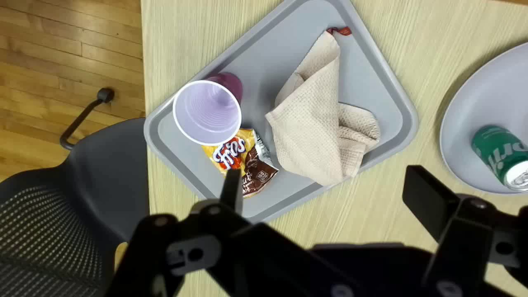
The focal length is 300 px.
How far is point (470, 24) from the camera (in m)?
0.43
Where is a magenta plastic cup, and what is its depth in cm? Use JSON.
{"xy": [208, 99], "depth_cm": 50.1}
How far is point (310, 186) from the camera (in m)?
0.57
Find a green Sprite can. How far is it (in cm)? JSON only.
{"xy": [497, 145], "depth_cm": 44.2}
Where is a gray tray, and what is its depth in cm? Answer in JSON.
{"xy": [262, 58], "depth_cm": 47.7}
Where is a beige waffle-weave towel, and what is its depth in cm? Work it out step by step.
Location: (325, 130)
Edges: (293, 73), (345, 177)
Size in pixels = √((345 - 293)² + (177 - 73)²) = 116 px
Real size ≈ 18.5 cm
Distance from the camera = focal length × real size / size in pixels = 300 × 18.5 / 116 = 47.8 cm
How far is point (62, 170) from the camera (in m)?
0.93
